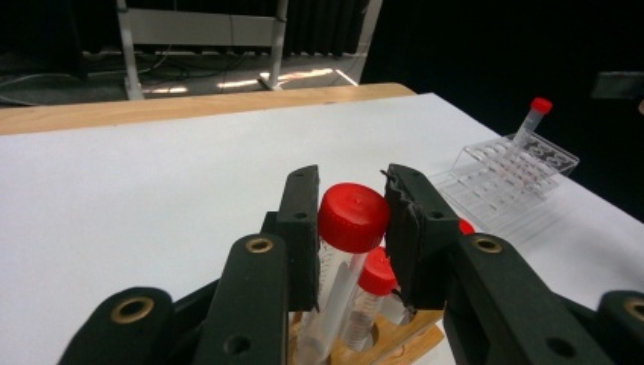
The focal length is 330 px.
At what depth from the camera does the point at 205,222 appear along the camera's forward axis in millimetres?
311

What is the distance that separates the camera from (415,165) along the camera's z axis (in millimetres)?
474

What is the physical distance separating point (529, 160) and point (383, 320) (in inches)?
13.12

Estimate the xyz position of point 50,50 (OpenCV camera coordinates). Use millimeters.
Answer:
(-1153, -563, 1395)

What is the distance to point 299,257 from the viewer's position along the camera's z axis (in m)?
0.078

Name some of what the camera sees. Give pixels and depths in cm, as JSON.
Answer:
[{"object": "rack", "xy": [395, 338], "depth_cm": 16.9}]

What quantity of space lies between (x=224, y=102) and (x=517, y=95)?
101.1cm

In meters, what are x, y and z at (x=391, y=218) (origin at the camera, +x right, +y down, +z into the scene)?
(0.020, 0.010, 0.094)

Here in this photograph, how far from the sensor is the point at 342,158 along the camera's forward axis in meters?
0.445

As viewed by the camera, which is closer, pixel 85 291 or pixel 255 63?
pixel 85 291

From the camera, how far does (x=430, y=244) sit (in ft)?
0.249

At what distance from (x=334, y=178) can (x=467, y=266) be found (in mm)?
342

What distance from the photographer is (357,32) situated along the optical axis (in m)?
2.642

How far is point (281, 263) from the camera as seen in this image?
65mm

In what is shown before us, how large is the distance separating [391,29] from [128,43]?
3.875ft

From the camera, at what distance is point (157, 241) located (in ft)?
0.929

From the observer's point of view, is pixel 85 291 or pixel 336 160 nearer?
pixel 85 291

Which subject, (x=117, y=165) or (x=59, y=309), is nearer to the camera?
(x=59, y=309)
